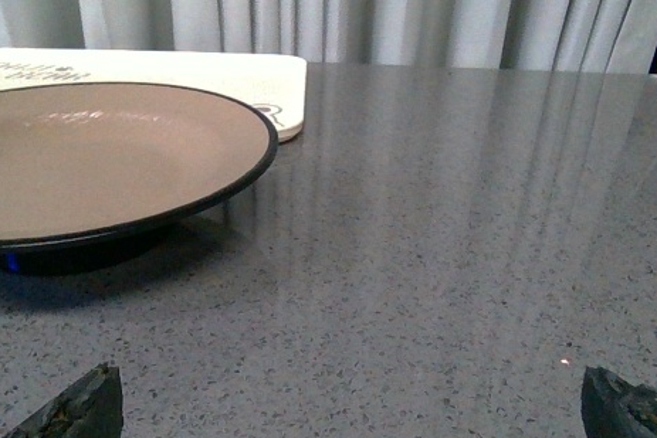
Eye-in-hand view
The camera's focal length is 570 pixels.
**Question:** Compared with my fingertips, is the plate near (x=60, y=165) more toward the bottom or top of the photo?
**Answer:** Top.

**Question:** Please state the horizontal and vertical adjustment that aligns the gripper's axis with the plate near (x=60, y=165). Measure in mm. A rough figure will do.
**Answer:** 149 millimeters to the left; 52 millimeters down.

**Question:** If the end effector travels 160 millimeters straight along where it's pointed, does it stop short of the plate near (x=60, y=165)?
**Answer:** Yes.

